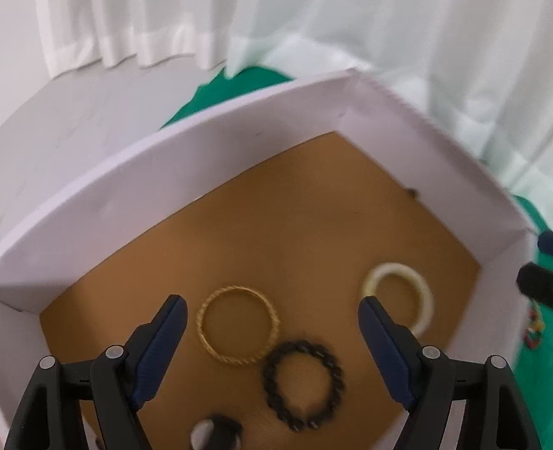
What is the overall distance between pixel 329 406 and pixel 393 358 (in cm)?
14.3

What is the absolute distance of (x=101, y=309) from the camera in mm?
186

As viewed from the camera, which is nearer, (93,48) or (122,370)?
(122,370)

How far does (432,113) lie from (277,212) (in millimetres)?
361

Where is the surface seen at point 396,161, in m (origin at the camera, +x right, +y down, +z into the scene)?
(0.158, -0.083, 0.306)

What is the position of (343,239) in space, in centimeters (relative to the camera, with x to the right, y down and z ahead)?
(6.9, 1.5, 26.0)

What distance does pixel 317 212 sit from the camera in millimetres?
272

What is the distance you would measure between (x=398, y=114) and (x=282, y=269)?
0.747ft

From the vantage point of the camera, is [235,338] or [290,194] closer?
[235,338]

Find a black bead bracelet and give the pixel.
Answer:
(304,385)

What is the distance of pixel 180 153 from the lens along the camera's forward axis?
0.639ft

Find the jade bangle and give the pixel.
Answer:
[397,301]

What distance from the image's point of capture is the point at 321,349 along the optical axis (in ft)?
0.637

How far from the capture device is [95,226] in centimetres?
17.5

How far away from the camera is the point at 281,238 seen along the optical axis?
0.823ft

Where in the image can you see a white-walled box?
(148, 187)

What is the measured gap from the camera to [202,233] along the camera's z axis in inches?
9.50

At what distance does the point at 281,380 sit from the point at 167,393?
9.4 cm

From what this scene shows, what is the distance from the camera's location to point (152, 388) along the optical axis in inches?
2.55

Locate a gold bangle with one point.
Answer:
(238, 326)

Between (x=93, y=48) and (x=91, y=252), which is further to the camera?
(x=93, y=48)
